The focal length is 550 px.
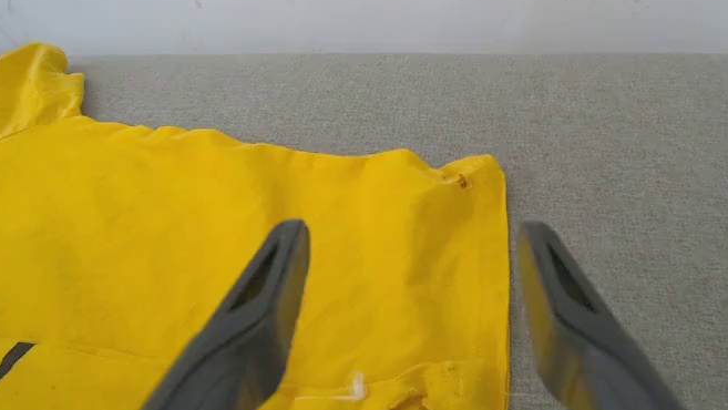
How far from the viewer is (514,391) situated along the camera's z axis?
0.23 metres

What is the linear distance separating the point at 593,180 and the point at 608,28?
28.0cm

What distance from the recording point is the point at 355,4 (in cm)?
54.4

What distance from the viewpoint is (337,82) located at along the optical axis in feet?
1.36

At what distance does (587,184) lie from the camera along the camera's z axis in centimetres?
30.0

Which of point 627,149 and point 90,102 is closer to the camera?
point 627,149

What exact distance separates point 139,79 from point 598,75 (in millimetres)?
362

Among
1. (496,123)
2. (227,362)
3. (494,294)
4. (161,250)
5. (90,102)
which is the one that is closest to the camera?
(227,362)

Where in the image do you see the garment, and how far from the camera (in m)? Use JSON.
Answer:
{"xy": [154, 237], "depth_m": 0.301}

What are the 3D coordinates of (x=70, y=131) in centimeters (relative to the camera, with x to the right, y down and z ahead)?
(-19.5, -5.0, 37.8)

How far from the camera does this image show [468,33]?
54.1cm

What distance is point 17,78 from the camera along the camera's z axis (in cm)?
42.3

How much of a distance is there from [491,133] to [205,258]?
0.608 ft

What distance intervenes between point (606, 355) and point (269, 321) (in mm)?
48

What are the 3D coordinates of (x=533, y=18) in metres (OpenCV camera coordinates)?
(0.166, -0.184, 0.516)

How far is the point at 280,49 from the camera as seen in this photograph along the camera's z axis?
0.60 meters

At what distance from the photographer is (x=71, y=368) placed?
9.92 inches

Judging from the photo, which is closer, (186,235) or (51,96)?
(186,235)
